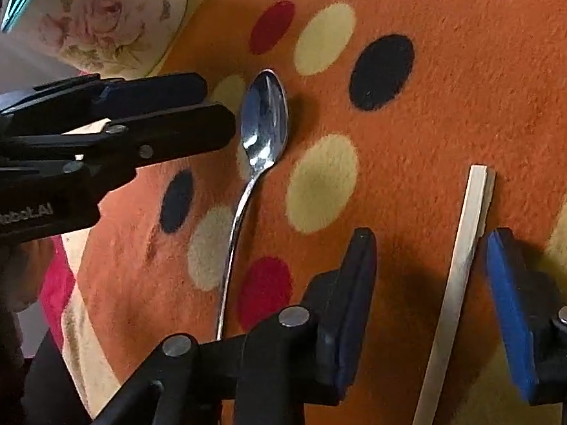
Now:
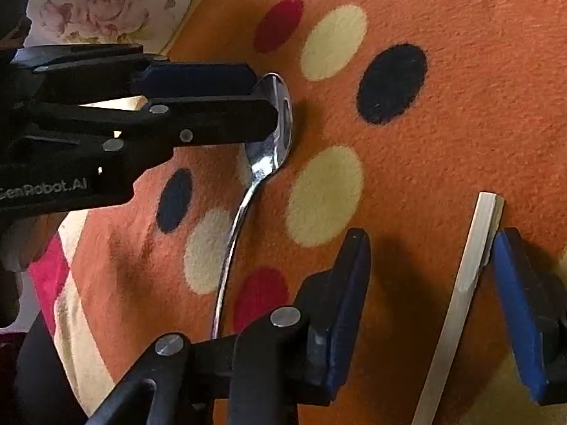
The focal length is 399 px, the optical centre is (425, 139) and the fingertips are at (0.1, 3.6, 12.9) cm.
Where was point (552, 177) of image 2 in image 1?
[541, 147]
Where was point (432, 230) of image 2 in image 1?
[428, 206]
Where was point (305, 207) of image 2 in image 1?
[304, 194]
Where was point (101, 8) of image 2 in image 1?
[98, 21]
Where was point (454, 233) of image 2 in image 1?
[449, 206]
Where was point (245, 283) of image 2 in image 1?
[248, 274]
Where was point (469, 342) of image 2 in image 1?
[468, 320]
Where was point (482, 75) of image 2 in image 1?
[468, 56]
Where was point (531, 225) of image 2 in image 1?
[524, 192]
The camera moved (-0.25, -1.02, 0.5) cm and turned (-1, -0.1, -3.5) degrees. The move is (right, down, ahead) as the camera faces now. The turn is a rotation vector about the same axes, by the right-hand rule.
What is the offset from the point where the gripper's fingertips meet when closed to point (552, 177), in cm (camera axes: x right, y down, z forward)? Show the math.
Same point in image 1: (541, 147)
Lens distortion: small
Without the rotation = (541, 147) rotated by (1, 0.1, 3.5) degrees = (541, 147)
Parallax in y = 147 - 177 = -30 px
Pixels from centre = 147 - 139 = 8 px
Depth = (focal length × move down - pixels from centre × move ahead) / parallax = (399 × (-1.02) - 8 × 0.5) / (-30) = (-406.98 - 4) / (-30) = -410.98 / (-30) = 13.7 cm
Right of the camera ≈ 4.5 cm
Down from the camera ≈ 1.4 cm
Offset = (right, down, depth) - fingertips = (4.5, 1.4, 13.7) - (0.1, 3.6, 12.9) = (4.4, -2.2, 0.8) cm
Between the fingers? no
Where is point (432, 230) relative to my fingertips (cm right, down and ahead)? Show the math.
Same point in image 1: (428, 206)
Lens distortion: small
Without the rotation = (428, 206) rotated by (1, 0.1, 3.5) degrees = (425, 199)
Parallax in y = 199 - 230 = -31 px
Pixels from centre = 199 - 139 = 60 px
Depth = (focal length × move down - pixels from centre × move ahead) / parallax = (399 × (-1.02) - 60 × 0.5) / (-31) = (-406.98 - 30) / (-31) = -436.98 / (-31) = 14.1 cm
Right of the camera = (x - centre x) × depth / focal length = (432 - 425) × 14.1 / 399 = 0.2 cm
Down from the camera = (y - centre y) × depth / focal length = (230 - 139) × 14.1 / 399 = 3.2 cm
Offset = (right, down, depth) - fingertips = (0.2, 3.2, 14.1) - (0.1, 3.6, 12.9) = (0.1, -0.4, 1.2) cm
Between the fingers? maybe
